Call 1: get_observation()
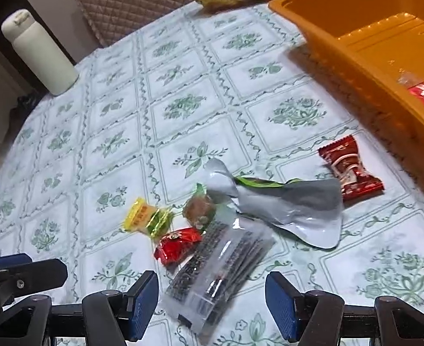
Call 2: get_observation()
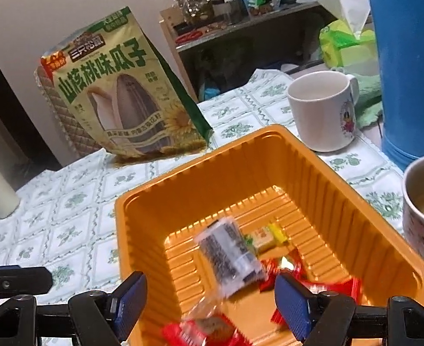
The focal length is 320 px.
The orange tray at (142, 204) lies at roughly fourteen inches from the camera.
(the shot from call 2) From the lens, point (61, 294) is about fourteen inches away.
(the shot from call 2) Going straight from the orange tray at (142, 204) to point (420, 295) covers twelve inches.
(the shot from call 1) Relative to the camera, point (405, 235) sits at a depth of seven inches.
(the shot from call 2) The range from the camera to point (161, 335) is nine inches.
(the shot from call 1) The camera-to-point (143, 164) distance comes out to thirteen inches.
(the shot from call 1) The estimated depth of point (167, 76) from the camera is seventeen inches.
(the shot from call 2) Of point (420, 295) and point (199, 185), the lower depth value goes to point (420, 295).
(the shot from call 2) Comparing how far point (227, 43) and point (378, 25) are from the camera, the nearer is point (378, 25).
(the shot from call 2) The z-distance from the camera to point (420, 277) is seven inches.
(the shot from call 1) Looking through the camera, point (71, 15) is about forty-seven inches away.
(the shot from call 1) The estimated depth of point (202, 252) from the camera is nine inches.
